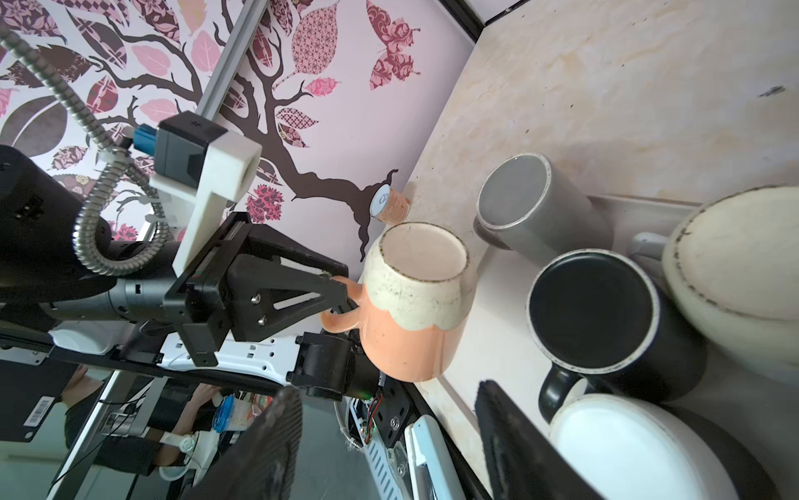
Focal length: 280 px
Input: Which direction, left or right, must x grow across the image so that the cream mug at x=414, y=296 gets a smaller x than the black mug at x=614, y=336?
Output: Right.
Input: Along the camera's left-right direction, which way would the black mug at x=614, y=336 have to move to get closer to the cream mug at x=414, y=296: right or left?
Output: Left.
